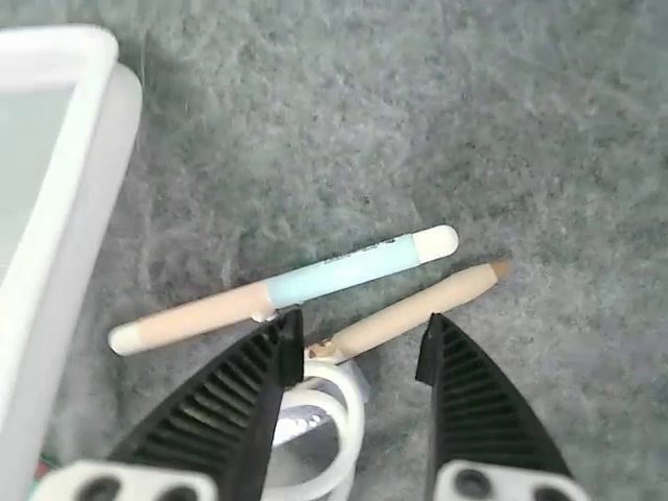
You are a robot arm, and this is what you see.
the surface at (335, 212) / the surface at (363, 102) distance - 4.2 centimetres.
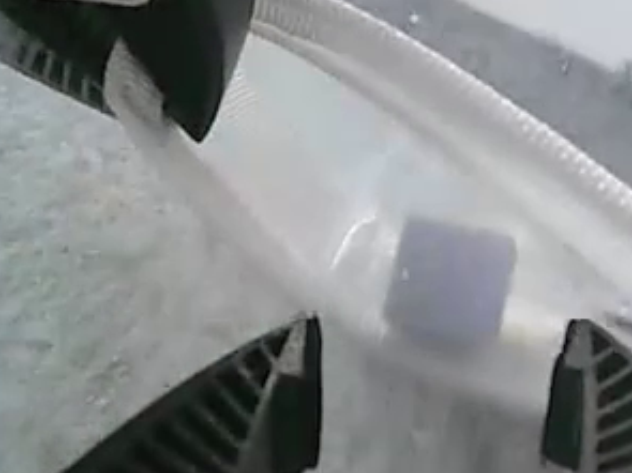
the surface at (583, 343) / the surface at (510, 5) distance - 42.7 centimetres.
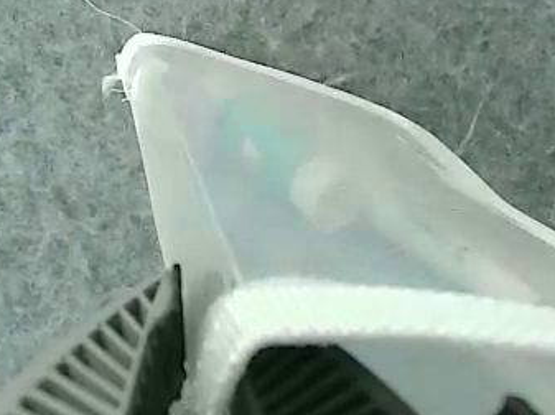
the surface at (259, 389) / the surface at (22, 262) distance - 19.0 centimetres.
